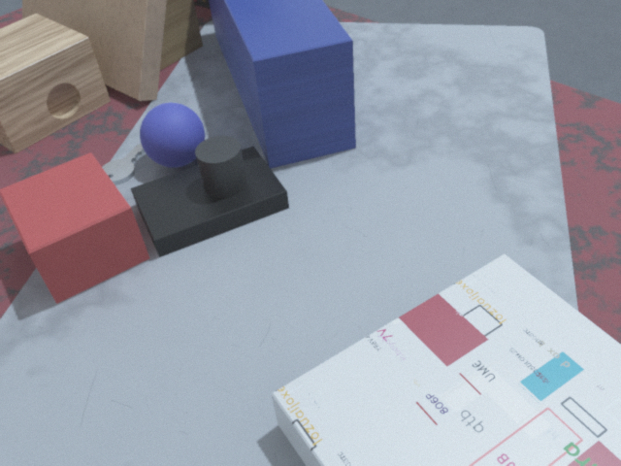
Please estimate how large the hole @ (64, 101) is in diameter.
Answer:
Roughly 2.8cm.
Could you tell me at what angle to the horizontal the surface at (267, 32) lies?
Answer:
Roughly 0°.
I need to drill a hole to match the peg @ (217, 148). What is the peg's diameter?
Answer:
Roughly 2.7cm.
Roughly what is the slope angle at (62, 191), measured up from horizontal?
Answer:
Roughly 0°.
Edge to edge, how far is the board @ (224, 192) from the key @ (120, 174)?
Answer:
Roughly 2.7cm.
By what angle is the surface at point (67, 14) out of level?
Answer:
Roughly 66°.
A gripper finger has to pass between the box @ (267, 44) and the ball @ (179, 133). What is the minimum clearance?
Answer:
Roughly 3.5cm.
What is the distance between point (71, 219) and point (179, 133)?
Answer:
Roughly 9.7cm.
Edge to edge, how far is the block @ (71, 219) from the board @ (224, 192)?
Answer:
Roughly 0.5cm.
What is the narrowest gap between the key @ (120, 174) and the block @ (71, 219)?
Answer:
Roughly 1.9cm.
